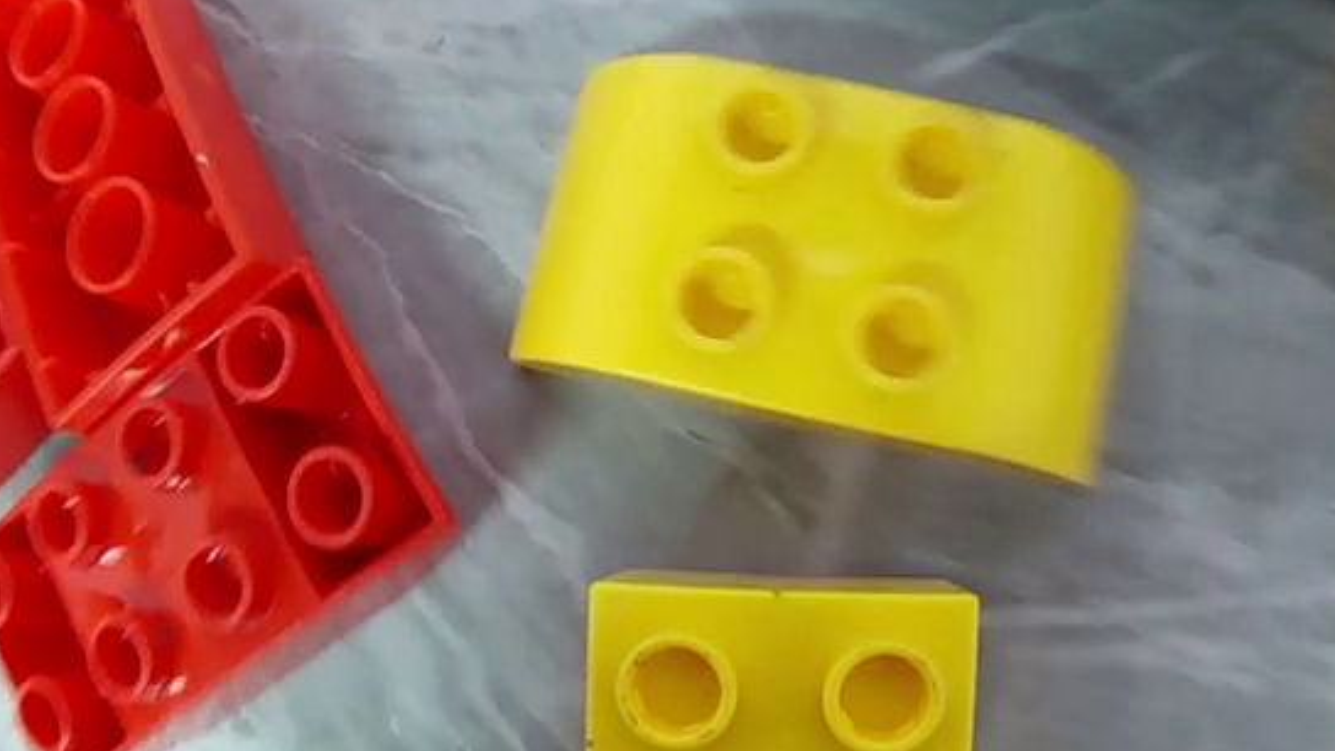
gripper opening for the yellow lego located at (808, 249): 3.1cm
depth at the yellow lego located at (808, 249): 9.3cm
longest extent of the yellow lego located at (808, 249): 5.7cm
